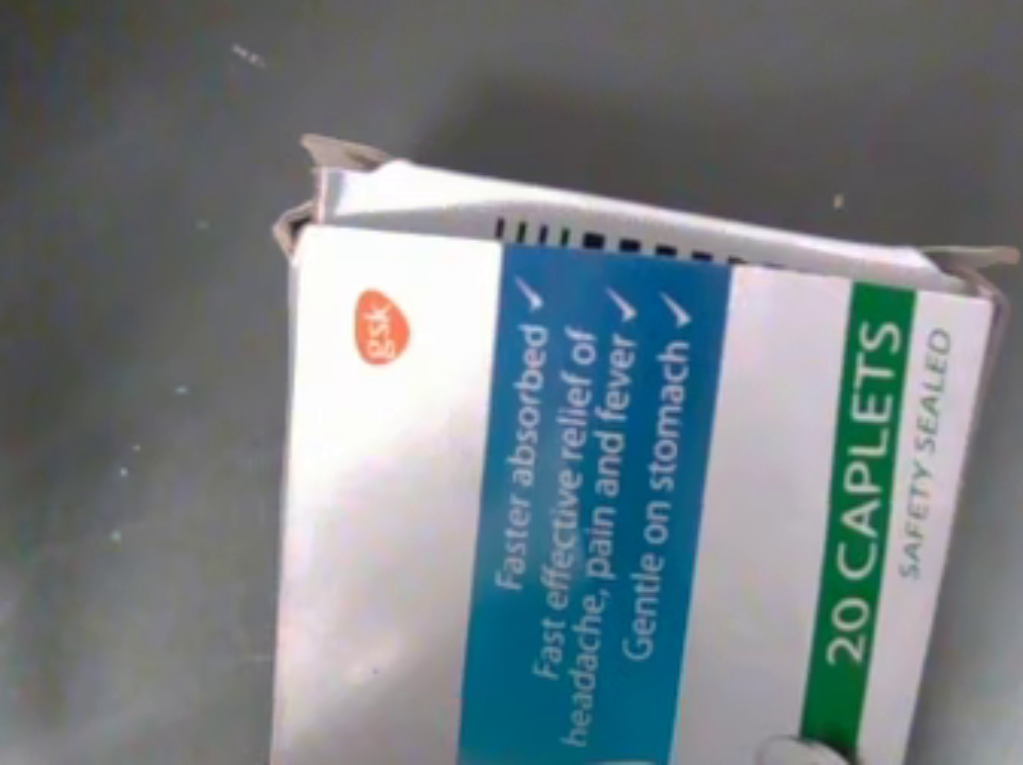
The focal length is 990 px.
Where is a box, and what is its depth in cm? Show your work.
Pixel: (632, 435)
Endpoints: (281, 572), (916, 676)
Size in pixels = sqrt((916 - 281)**2 + (676 - 572)**2) = 643 px
True size ~ 4.8 cm
Distance from the camera = focal length * true size / size in pixels = 990 * 4.8 / 643 = 7.4 cm
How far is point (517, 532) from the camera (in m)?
0.073
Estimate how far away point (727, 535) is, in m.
0.072
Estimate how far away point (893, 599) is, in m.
0.073
